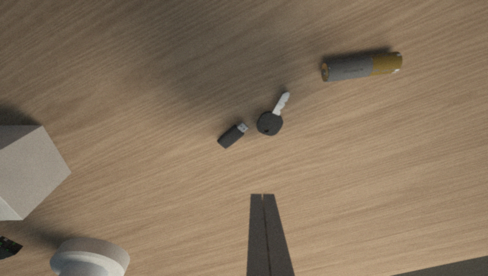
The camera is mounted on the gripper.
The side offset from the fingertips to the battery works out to 3 in right.
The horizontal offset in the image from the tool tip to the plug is 1 in left.
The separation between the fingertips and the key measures 3 in.
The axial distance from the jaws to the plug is 2 in.
